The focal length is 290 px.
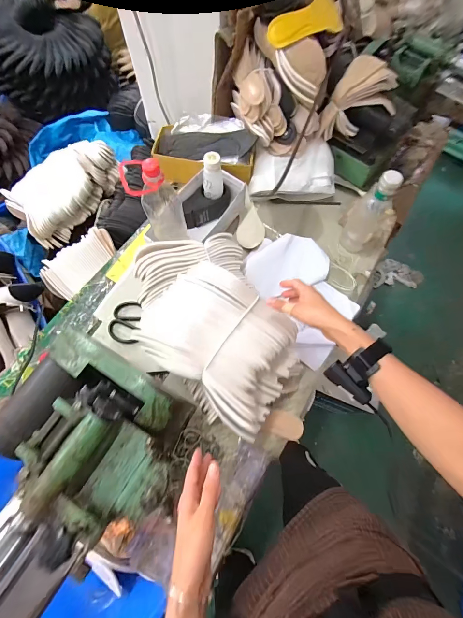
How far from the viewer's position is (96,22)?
5.262 ft

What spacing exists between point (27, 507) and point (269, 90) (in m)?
0.93

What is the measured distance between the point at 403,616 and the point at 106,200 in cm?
117.2

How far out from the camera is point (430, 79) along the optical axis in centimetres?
74.5

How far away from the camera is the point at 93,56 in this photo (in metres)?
1.48

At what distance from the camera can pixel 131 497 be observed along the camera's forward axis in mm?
393

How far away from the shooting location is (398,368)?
14.35 inches

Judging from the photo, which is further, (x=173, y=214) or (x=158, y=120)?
(x=158, y=120)

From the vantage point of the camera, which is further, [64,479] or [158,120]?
[158,120]

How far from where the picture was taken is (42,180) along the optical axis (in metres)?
1.01

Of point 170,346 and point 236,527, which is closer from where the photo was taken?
point 170,346

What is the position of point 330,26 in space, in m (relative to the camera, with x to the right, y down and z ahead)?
(0.234, -0.665, 0.687)

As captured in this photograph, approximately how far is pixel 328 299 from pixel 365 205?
23.7 cm

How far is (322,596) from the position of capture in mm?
362

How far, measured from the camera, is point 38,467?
1.271 ft

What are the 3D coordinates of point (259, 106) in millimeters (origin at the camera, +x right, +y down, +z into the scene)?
(69, -501, 726)

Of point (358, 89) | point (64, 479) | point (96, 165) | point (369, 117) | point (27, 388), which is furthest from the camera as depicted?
point (96, 165)

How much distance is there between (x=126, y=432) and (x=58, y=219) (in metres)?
0.84

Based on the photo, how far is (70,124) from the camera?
1.29 m

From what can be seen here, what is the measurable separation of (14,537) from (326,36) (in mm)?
1083

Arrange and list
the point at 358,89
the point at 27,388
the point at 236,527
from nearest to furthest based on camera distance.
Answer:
the point at 27,388
the point at 236,527
the point at 358,89

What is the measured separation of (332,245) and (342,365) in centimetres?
48.1

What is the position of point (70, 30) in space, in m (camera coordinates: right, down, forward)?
(-0.822, -1.424, 1.511)
